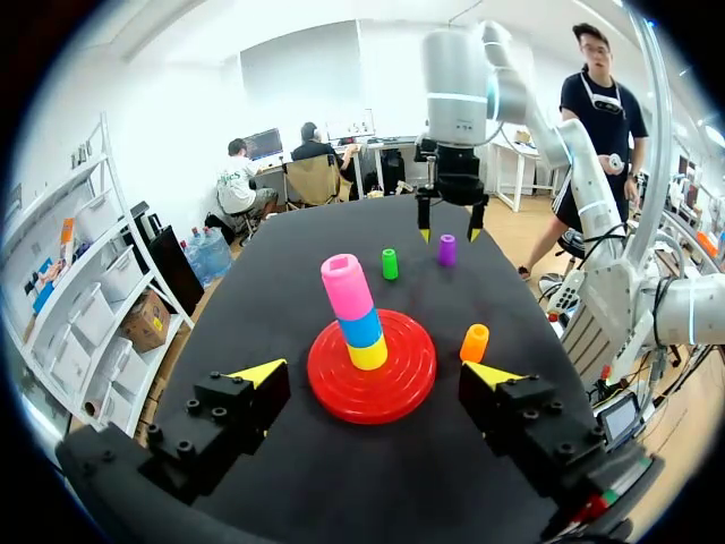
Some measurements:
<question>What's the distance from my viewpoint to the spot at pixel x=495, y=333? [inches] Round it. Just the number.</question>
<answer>13</answer>
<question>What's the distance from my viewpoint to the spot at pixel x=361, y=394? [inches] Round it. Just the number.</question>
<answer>10</answer>
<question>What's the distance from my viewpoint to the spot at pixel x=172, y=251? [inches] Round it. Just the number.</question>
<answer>52</answer>
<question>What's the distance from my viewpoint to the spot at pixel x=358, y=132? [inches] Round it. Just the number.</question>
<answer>108</answer>
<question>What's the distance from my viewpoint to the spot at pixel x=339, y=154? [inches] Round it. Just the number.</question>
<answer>86</answer>
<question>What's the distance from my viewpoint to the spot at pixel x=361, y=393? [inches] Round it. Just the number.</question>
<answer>10</answer>
